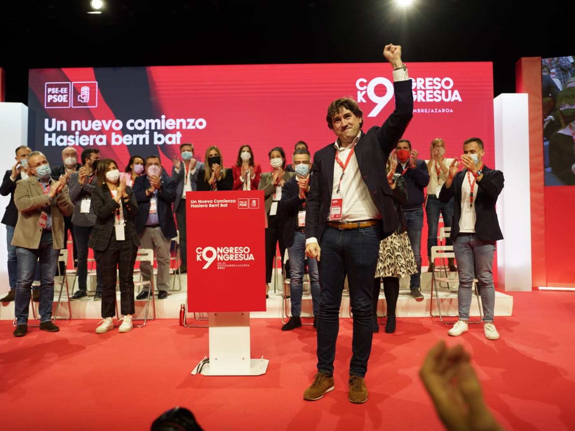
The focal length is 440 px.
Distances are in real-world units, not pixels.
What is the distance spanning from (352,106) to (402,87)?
0.33 m

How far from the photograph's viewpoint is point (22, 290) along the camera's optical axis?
420 centimetres

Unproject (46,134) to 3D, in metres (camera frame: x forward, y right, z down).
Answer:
(6.84, -3.75, -1.25)

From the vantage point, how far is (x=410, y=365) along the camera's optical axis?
3123 millimetres

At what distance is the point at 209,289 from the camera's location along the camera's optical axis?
2.98 metres

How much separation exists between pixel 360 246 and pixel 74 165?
4222mm

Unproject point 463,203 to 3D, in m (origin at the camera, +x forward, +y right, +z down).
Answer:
(4.02, 1.62, -0.11)

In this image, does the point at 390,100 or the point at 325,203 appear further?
the point at 390,100

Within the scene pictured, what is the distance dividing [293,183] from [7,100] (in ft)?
19.4

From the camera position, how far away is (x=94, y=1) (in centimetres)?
641

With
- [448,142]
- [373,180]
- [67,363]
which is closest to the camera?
[373,180]

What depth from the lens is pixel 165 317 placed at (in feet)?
16.1

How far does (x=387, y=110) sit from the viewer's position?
6.85 meters

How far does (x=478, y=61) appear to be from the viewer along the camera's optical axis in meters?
6.76

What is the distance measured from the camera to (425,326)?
430 centimetres

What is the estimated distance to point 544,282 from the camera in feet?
21.8

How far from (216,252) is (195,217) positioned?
0.28 m

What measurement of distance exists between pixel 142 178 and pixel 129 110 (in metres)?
2.11

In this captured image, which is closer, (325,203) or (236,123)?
(325,203)

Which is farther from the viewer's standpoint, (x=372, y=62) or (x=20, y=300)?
(x=372, y=62)

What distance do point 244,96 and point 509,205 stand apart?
14.3 ft

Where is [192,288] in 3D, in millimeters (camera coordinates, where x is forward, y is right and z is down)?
(2980, -645, 494)

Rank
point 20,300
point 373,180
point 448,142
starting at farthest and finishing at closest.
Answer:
point 448,142 → point 20,300 → point 373,180
